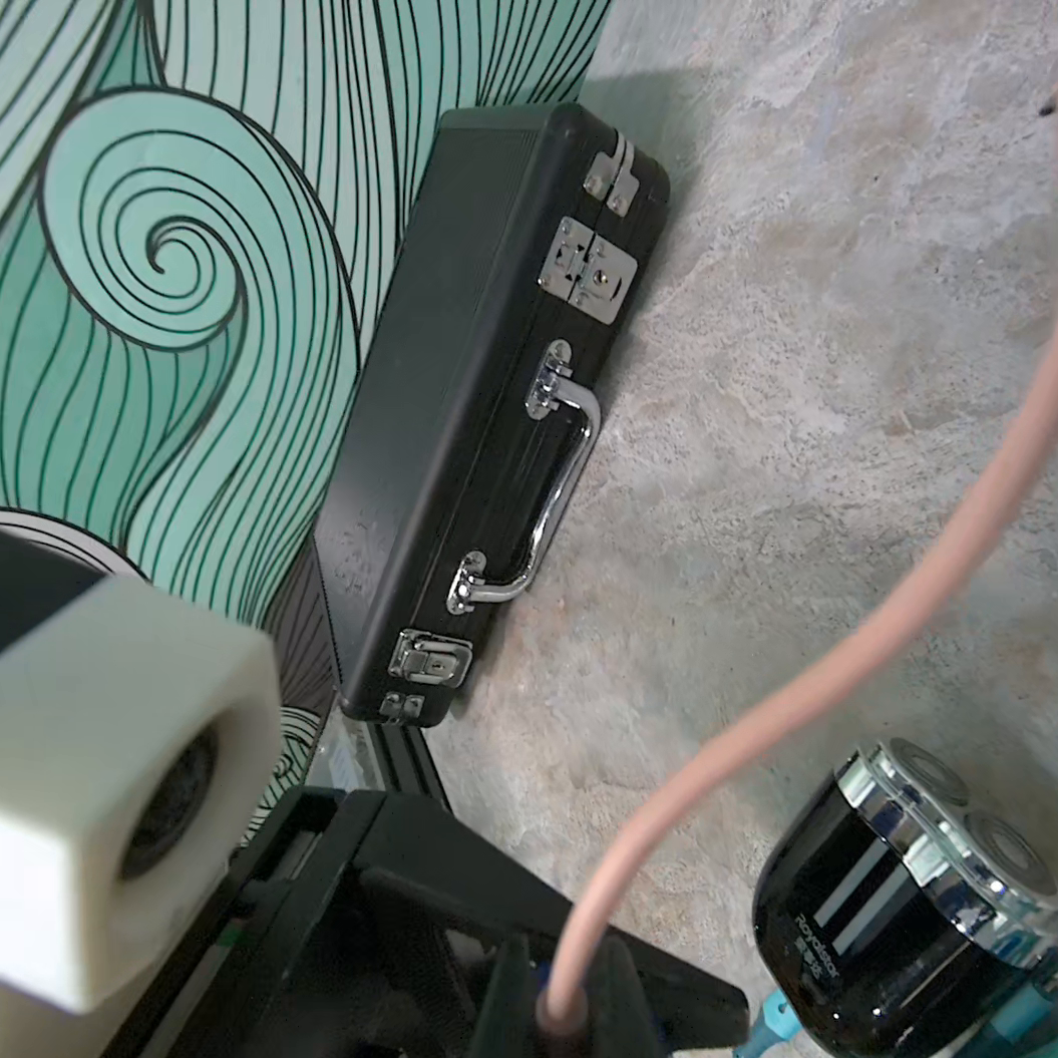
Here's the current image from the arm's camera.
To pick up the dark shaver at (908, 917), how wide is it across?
6.8 cm
